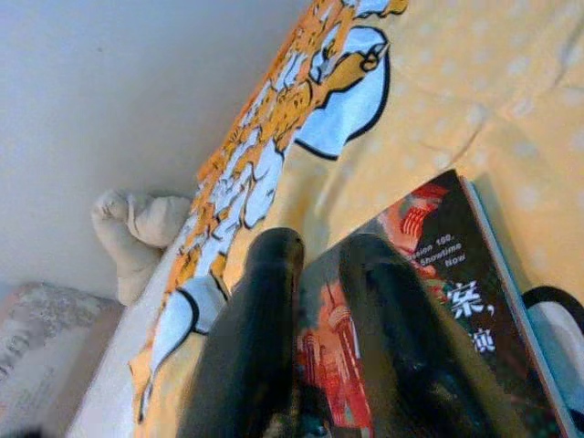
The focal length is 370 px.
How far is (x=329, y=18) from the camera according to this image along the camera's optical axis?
2.486 ft

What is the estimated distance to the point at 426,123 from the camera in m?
0.251

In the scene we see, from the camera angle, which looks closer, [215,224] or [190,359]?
[190,359]

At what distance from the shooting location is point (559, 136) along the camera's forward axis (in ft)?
0.541

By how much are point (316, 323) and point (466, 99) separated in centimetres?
17.0

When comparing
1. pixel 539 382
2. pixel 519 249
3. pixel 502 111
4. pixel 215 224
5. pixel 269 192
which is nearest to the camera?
pixel 539 382

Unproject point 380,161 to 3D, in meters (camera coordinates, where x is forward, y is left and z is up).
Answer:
(0.275, -0.066, 0.039)

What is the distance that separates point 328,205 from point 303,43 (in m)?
0.705

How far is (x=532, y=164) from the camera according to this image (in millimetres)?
169

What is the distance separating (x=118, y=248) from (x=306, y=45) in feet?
3.168

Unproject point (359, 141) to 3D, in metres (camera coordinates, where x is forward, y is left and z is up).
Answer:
(0.314, -0.057, 0.062)

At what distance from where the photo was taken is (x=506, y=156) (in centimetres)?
18.2

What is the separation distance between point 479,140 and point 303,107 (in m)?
0.443

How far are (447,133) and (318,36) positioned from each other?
2.069ft

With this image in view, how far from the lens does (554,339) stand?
0.133 meters

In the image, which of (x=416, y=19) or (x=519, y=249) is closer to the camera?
(x=519, y=249)

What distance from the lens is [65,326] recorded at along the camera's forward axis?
1.451 metres

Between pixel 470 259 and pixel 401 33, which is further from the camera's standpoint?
pixel 401 33

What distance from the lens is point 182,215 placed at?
127.4 centimetres

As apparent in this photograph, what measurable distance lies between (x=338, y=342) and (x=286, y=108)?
1.921 ft

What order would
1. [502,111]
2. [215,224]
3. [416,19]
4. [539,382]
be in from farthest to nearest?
[215,224] → [416,19] → [502,111] → [539,382]

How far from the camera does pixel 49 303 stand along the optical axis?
1.503m

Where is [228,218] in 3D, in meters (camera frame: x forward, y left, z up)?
(0.659, 0.115, -0.007)
